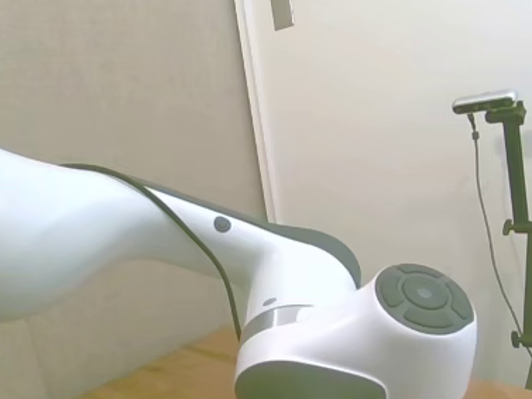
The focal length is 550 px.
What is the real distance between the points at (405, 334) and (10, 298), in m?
0.244
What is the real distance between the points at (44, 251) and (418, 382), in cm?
25.5
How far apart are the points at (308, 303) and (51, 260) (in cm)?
17.8
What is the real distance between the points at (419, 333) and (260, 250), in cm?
16.3
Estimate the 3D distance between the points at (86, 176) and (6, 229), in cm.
8.0
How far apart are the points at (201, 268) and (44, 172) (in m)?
0.152
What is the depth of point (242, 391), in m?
0.400
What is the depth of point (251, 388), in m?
0.390
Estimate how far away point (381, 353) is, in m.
0.372
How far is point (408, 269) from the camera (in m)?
0.393
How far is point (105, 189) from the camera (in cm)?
38.2
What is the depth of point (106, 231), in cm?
37.1
